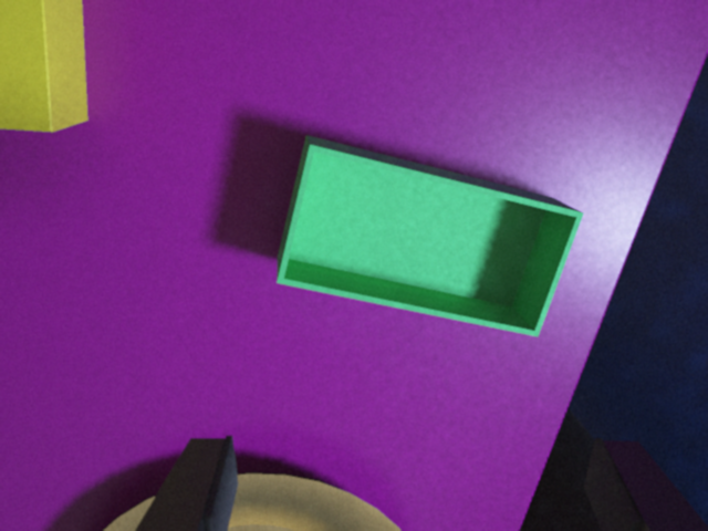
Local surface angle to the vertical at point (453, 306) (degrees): 0
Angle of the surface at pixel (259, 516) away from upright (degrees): 64
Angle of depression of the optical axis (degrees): 71
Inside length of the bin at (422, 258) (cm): 9.6
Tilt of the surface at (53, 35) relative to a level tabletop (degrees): 90
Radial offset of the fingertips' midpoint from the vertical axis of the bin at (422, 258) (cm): 3.1
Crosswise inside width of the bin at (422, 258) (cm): 4.5
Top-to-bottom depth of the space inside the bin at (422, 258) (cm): 2.5
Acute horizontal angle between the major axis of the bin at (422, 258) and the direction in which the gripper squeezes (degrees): 15
